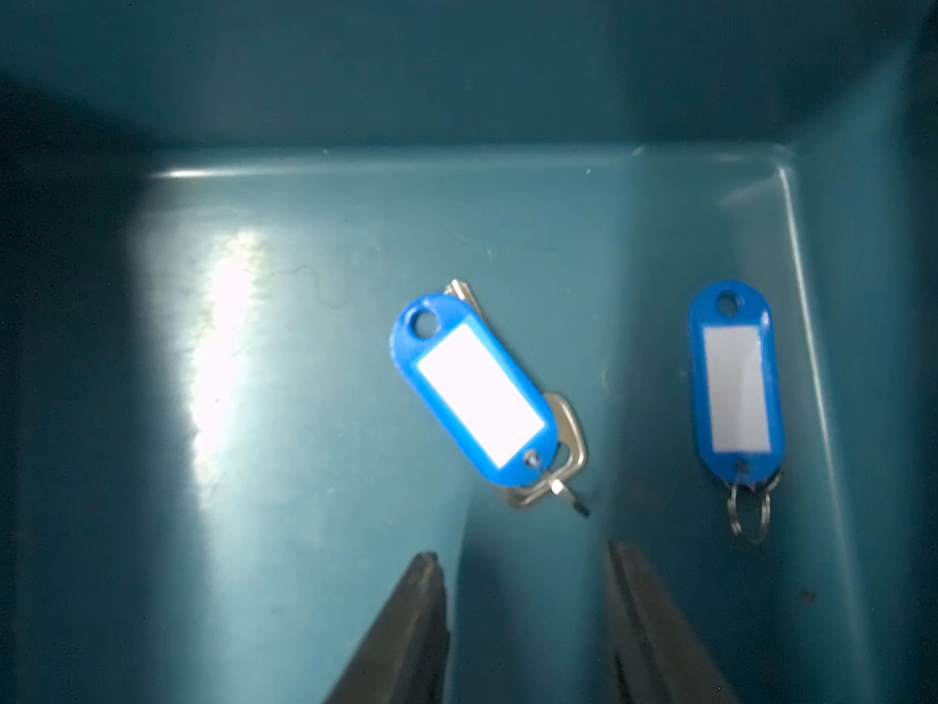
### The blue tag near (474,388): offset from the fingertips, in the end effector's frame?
0.005 m to the left; 0.020 m up; 0.029 m forward

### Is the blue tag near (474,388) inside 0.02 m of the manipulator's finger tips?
no

